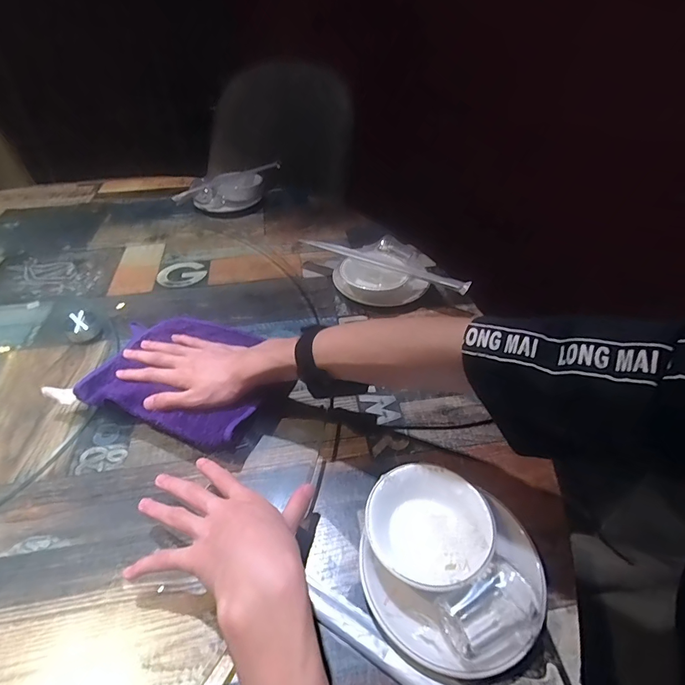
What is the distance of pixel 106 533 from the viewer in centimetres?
40.1

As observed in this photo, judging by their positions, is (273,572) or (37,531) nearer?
(273,572)

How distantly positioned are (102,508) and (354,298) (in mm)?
437

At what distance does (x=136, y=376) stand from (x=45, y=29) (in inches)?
75.93

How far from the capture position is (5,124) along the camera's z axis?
1618 millimetres

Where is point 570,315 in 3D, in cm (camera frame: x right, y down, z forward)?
(45.9, -5.4, 80.5)

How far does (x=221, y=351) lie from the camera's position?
505 millimetres

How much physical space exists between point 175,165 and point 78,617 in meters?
2.128

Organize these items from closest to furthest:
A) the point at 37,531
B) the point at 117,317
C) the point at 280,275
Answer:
the point at 37,531, the point at 117,317, the point at 280,275

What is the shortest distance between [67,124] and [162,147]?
15.28 inches

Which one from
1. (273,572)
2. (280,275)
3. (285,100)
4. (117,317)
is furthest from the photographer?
(285,100)

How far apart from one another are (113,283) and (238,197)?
13.77 inches

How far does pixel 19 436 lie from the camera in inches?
18.94

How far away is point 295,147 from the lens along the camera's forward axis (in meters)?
1.142

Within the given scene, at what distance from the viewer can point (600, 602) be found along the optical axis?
48.0 centimetres

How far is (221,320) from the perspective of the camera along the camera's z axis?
644 mm

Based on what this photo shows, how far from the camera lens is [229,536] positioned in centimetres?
30.5

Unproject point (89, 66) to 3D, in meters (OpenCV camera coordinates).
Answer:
(-1.097, -1.196, 1.736)

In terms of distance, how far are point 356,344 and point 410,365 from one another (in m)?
0.057

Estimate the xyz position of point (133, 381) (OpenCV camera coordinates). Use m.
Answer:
(-0.256, 0.048, 0.490)

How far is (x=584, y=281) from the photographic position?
73.1cm

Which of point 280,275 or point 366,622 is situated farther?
point 280,275

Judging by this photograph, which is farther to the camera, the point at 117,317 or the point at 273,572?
the point at 117,317
